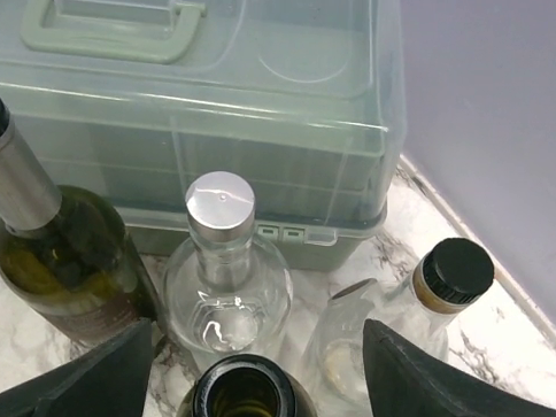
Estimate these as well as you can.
| the dark amber wine bottle at (67, 255) side relative to gripper (left/right) | Left |
| remaining end effector advance to the dark amber wine bottle at (67, 255) | 79 mm |
